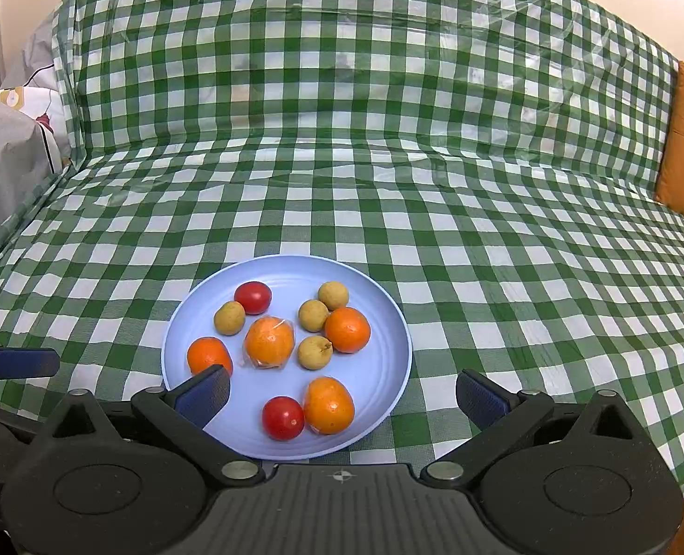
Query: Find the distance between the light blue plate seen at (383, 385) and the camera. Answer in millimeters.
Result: 256 millimeters
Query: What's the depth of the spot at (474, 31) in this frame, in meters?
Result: 0.490 meters
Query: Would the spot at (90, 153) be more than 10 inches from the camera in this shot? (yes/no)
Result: yes
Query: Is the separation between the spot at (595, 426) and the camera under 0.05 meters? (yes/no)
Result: no
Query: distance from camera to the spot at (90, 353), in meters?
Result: 0.256 meters
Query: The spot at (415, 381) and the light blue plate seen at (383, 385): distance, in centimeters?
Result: 3.0 centimeters
